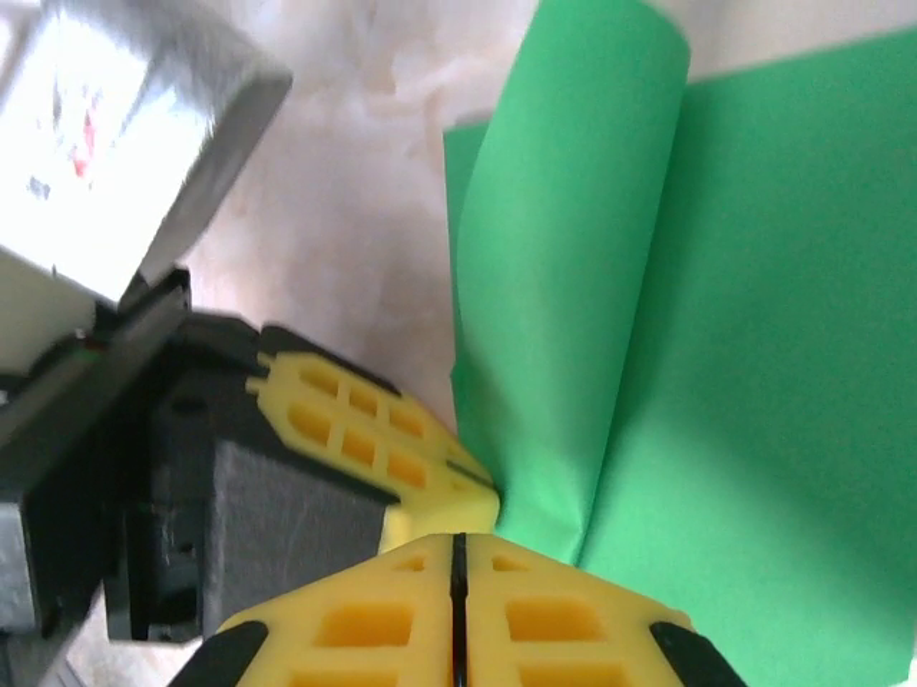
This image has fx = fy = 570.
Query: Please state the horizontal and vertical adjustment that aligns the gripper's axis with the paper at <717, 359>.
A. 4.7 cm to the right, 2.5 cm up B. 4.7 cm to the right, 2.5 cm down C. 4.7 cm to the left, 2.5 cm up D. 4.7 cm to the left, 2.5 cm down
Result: A. 4.7 cm to the right, 2.5 cm up
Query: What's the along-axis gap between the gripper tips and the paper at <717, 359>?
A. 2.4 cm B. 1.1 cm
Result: A. 2.4 cm
